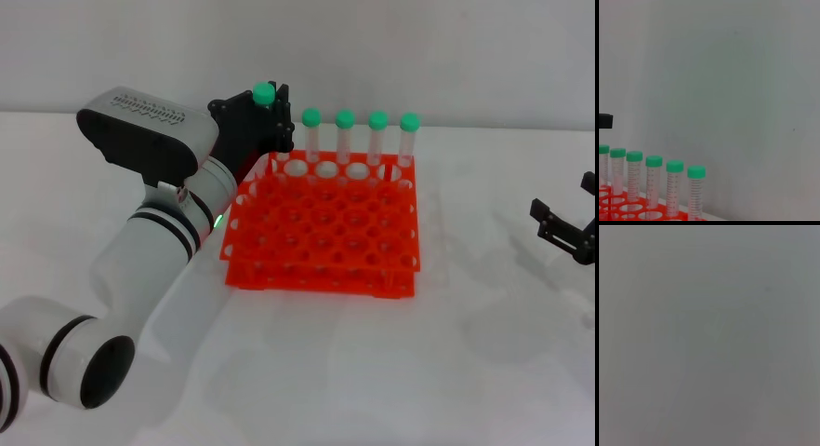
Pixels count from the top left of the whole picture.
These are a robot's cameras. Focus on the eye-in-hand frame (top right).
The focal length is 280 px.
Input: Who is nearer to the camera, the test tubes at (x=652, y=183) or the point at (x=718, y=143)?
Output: the test tubes at (x=652, y=183)
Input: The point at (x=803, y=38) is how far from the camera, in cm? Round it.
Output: 39cm
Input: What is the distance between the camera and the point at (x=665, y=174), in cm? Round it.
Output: 52cm
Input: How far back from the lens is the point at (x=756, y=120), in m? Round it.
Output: 0.43m
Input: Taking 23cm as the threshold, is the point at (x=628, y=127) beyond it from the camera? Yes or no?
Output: yes
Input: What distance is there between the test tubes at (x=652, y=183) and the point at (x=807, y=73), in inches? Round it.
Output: 10in
